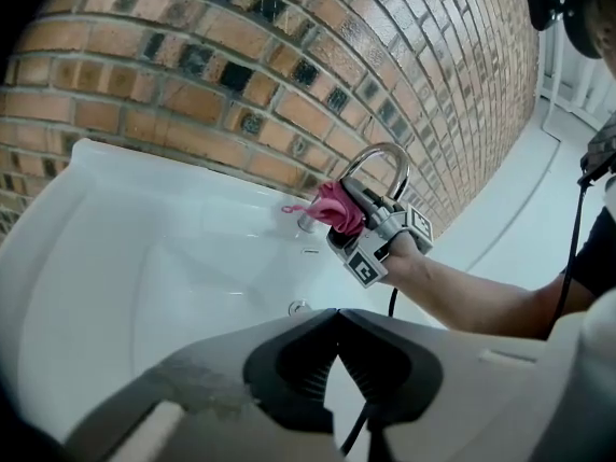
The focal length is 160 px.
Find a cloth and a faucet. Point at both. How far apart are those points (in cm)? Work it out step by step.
Cloth: pixel (335, 209), depth ≈ 25.4 cm
Faucet: pixel (397, 186), depth ≈ 22.5 cm
Offset in the image plane ≈ 9.6 cm
Depth offset = 25.4 − 22.5 = 2.9 cm
Straight-line distance = √(offset in the image plane² + depth offset²) = √(9.6² + 2.9²) = 10.0 cm
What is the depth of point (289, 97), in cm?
24.1
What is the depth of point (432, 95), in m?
0.335
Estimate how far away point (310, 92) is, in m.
0.248
